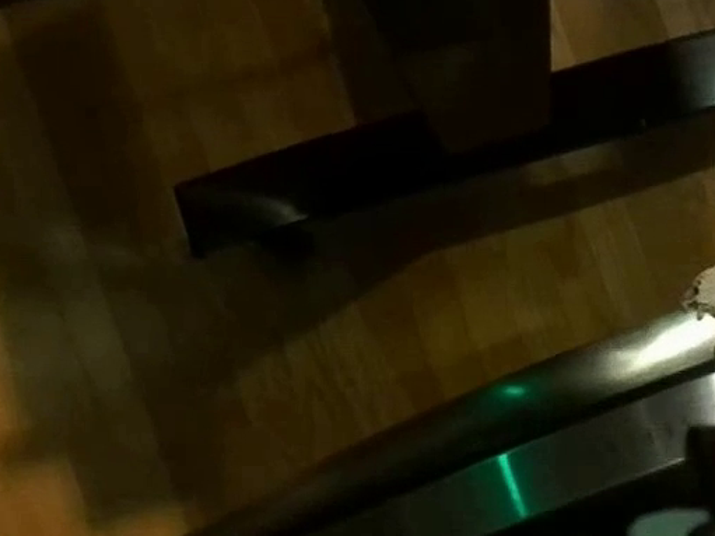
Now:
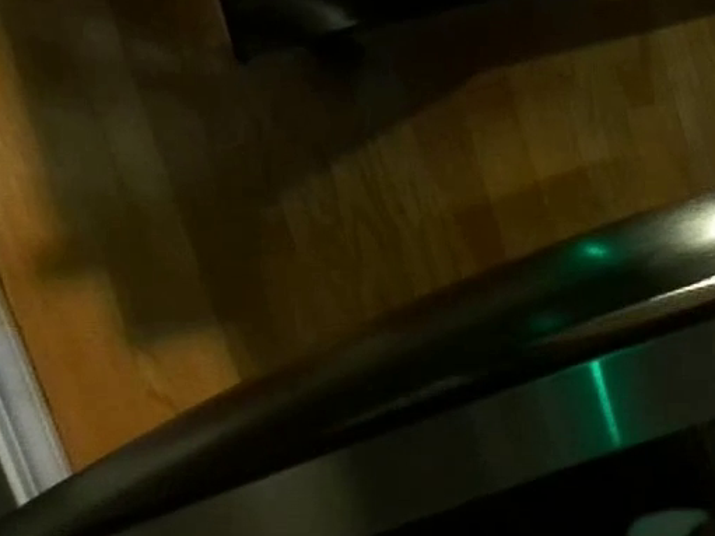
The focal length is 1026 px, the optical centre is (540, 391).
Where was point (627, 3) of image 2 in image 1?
[550, 188]
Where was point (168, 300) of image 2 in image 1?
[129, 480]
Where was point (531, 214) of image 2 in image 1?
[473, 381]
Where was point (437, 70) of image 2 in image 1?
[380, 255]
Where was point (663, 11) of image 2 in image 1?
[583, 194]
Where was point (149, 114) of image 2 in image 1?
[111, 307]
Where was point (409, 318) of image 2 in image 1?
[336, 465]
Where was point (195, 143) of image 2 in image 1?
[155, 332]
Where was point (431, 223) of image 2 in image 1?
[380, 393]
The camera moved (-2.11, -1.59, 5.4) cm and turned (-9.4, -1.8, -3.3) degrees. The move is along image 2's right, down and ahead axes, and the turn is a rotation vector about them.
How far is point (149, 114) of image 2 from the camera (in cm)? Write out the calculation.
Same point in image 1: (111, 307)
Lens distortion: small
Corrected for the turn = (111, 307) rotated by (9.4, 1.8, 3.3) degrees = (147, 112)
Disparity in x = 147 − 149 = -2 px, too small to triangulate
Depth ≈ 103.0 cm
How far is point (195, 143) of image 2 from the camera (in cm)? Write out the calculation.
Same point in image 1: (155, 332)
Lens distortion: small
Corrected for the turn = (155, 332) rotated by (9.4, 1.8, 3.3) degrees = (191, 140)
Disparity in x = 191 − 195 = -4 px, too small to triangulate
Depth ≈ 103.2 cm
